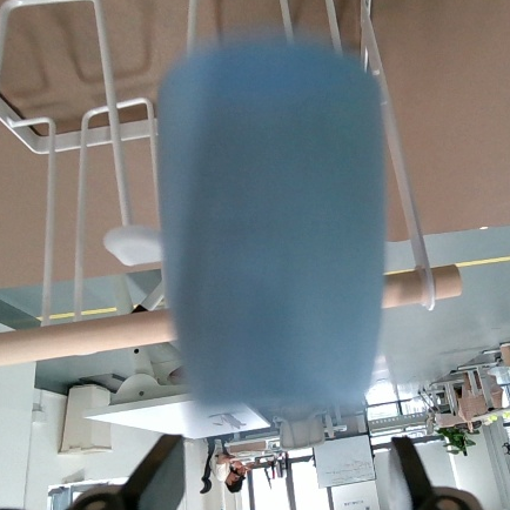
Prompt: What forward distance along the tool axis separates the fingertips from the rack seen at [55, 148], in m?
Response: 0.144m

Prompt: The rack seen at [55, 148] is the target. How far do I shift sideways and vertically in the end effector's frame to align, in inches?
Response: Left 6.3in / up 5.4in

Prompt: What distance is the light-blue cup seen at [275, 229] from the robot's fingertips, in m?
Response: 0.089m

